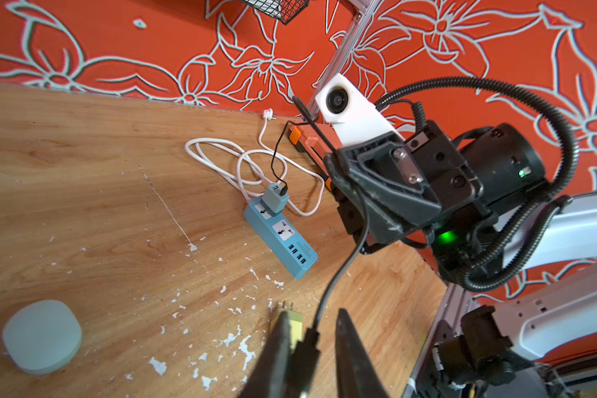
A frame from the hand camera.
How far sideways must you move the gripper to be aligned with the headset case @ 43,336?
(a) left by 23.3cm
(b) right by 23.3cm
a
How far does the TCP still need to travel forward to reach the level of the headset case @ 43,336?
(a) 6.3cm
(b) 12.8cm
a
